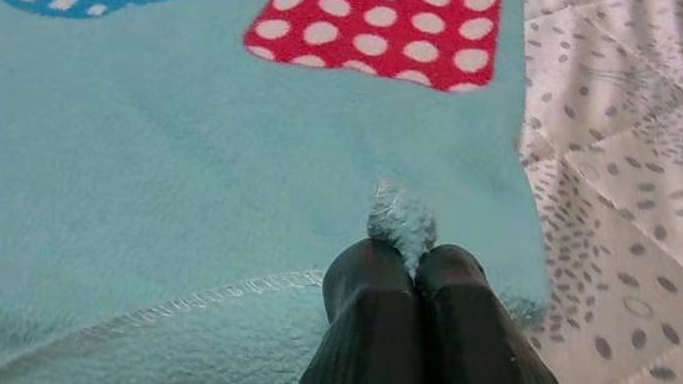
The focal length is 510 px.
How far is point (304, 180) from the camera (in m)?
0.205
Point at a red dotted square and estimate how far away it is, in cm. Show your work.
Pixel: (388, 14)
Endpoints: (266, 5), (497, 28)
Size in pixels = √((497 − 266)² + (28 − 5)²) = 232 px
Physical size ≈ 13.4 cm
Distance from the camera = focal length × physical size / size in pixels = 510 × 13.4 / 232 = 29.5 cm
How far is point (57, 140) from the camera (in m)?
0.213
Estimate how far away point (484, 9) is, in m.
0.302
